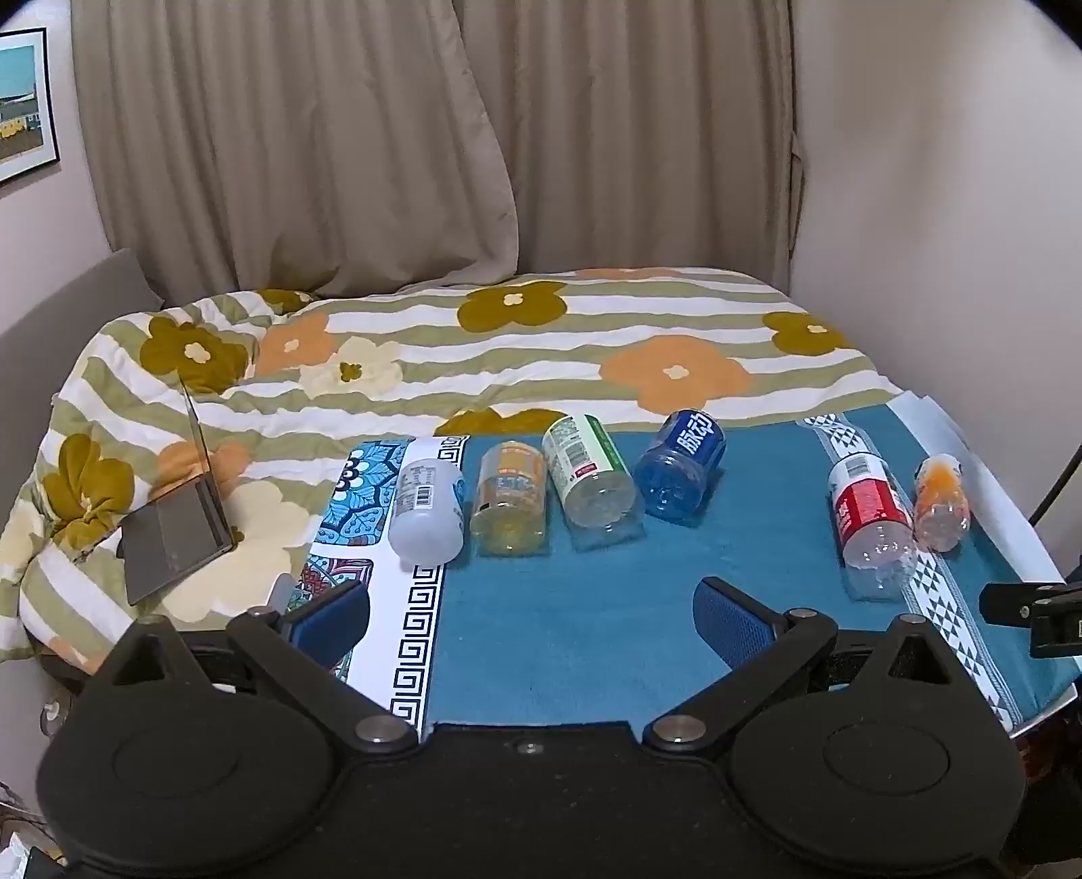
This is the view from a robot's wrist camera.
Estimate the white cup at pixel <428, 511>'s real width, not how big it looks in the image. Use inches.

Around 2.2 in across.

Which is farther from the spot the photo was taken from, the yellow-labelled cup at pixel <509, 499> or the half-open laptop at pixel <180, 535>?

That's the half-open laptop.

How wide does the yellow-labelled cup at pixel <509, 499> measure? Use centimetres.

Something like 5.4 cm.

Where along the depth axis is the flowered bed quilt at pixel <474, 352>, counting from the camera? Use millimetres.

1060 mm from the camera.

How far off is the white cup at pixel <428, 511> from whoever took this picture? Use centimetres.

Roughly 38.2 cm.

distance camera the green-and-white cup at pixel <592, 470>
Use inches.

Depth: 15.6 in.

